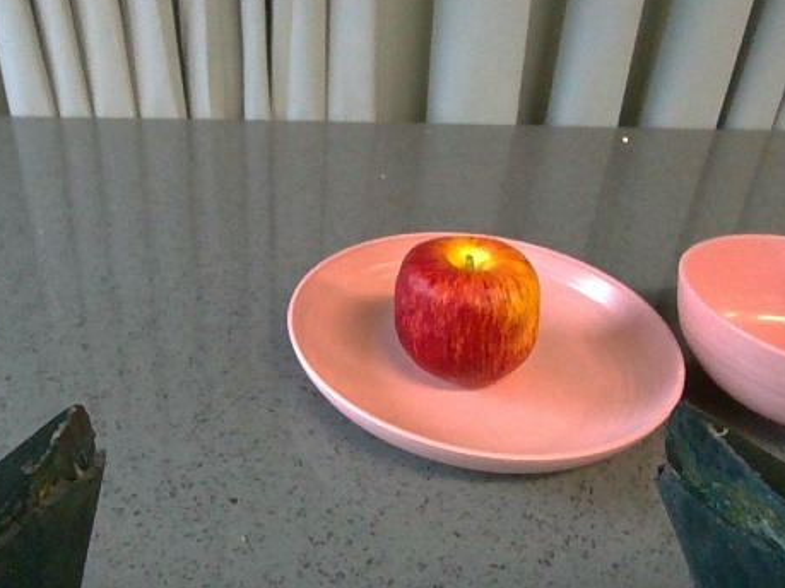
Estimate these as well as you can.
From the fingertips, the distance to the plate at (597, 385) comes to 11.0in.
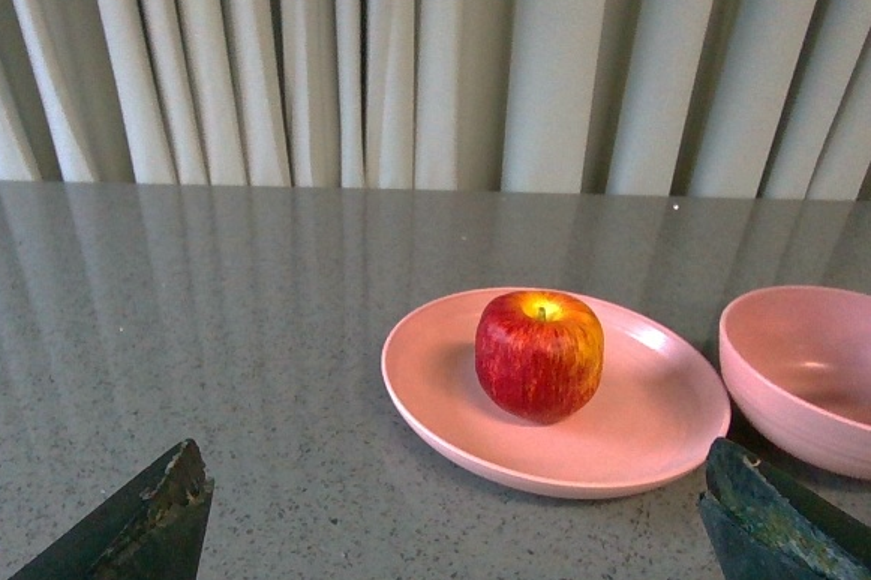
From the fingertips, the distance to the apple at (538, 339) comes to 8.3in.
